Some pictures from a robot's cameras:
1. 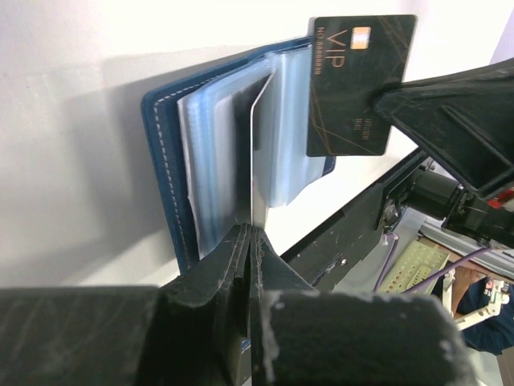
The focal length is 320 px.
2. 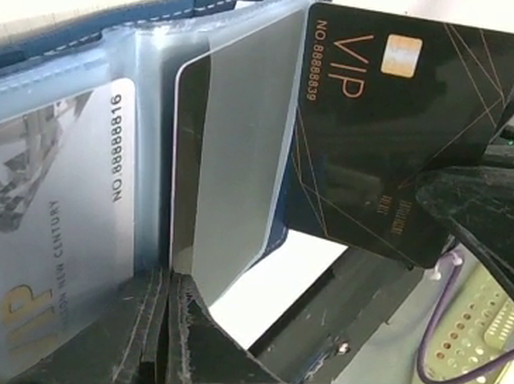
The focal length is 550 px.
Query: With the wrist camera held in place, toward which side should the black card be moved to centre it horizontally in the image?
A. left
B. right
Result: A
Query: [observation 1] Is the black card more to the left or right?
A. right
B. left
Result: A
